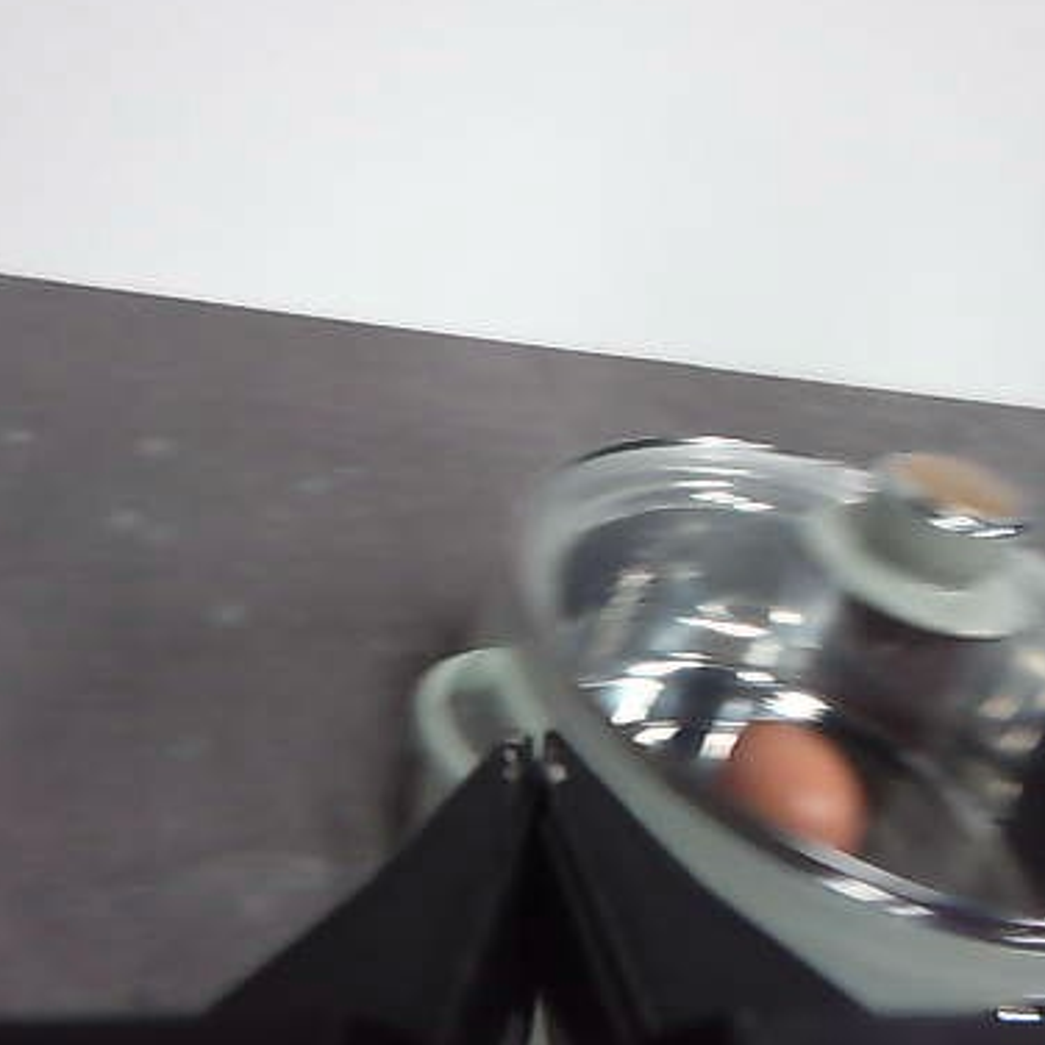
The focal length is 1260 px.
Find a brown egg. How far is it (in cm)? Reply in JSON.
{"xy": [785, 774], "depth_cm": 41.0}
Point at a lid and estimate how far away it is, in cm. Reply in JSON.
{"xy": [904, 629], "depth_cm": 36.0}
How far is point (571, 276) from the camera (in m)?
0.897
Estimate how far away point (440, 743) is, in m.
0.326
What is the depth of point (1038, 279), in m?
1.008
